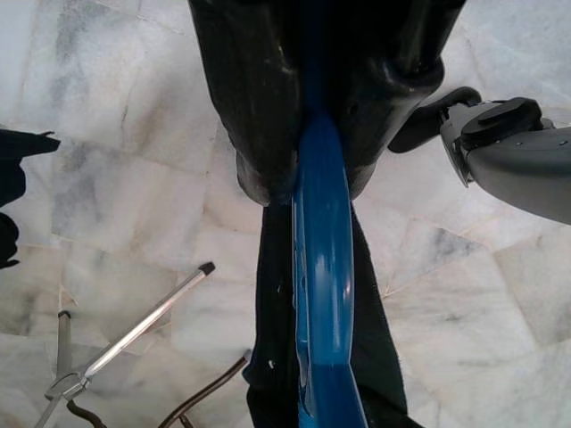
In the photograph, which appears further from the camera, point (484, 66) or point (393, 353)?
point (484, 66)

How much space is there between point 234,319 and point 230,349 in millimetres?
106

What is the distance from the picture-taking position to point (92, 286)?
94.7cm

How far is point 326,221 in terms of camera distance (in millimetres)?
64

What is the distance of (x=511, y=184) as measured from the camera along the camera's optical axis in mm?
306

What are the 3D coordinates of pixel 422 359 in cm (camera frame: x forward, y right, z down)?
(98.1, 38.5, 40.1)

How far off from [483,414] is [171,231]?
1040mm

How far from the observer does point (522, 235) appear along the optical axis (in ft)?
2.673

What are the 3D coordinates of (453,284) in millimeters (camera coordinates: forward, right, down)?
(876, 421, 170)

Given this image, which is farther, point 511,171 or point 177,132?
point 177,132

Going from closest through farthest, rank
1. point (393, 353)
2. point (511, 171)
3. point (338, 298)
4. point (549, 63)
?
point (338, 298) < point (393, 353) < point (511, 171) < point (549, 63)

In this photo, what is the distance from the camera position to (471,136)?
1.196 feet

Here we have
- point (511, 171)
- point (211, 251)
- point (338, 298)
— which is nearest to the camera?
point (338, 298)

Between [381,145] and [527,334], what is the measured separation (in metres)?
1.100

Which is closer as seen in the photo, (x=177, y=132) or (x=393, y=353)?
(x=393, y=353)

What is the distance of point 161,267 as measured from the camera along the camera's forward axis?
0.912 m

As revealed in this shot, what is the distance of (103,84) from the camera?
0.753 m

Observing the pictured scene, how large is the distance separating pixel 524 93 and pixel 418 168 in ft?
0.785

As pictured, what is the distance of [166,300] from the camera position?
0.817m

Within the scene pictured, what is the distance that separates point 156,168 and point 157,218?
127 millimetres

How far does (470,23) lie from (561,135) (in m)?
0.481

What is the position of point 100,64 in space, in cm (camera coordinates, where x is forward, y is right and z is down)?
(73.8, -38.6, -31.8)

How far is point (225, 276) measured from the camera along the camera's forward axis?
909 mm
